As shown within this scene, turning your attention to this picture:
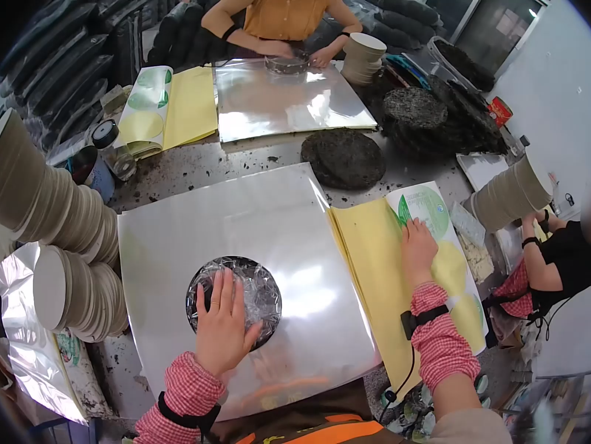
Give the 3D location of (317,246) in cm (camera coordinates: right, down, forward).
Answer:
(4.7, 5.4, 48.8)

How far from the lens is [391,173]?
648 mm

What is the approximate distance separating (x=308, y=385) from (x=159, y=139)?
2.654 ft

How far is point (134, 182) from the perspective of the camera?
52.4cm

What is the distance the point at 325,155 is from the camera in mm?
583

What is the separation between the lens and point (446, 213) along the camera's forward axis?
52.9 cm

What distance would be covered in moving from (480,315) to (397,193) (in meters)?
0.43

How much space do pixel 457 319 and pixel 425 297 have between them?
140mm

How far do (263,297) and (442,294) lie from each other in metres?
0.36

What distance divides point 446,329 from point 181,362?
468mm

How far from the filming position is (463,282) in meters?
0.45

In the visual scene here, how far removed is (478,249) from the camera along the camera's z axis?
0.51m

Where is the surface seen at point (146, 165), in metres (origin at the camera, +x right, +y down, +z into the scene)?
(-0.434, -0.166, 0.544)

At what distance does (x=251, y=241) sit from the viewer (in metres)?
0.48

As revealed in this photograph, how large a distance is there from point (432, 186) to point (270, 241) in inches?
18.19

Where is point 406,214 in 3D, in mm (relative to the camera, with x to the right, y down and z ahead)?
(281, -21, 532)

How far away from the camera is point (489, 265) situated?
49.6 centimetres

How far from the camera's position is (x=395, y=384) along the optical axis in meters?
0.38
